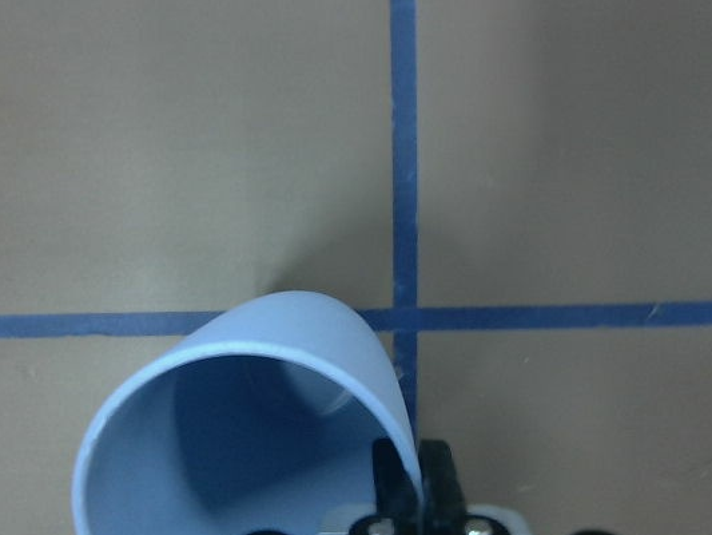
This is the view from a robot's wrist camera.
> What distance separates the spot at (539, 121) from the camera?
Roughly 25.0 cm
> Please report the distance between the lens and the spot at (615, 385).
Roughly 26.5 cm
> What is the distance between the camera and the spot at (700, 185)?
Roughly 25.2 cm
> Measure the spot at (233, 289) to the spot at (36, 487), straight line.
Roughly 12.7 cm
> Range to the spot at (36, 487)?
Roughly 27.8 cm
> what is distance of the spot at (494, 170) to the camera
Roughly 25.3 cm
> What's the z-distance of the spot at (179, 262) from the camera?
Roughly 26.2 cm
> I'd like the distance from the camera to the spot at (233, 289).
Roughly 26.3 cm
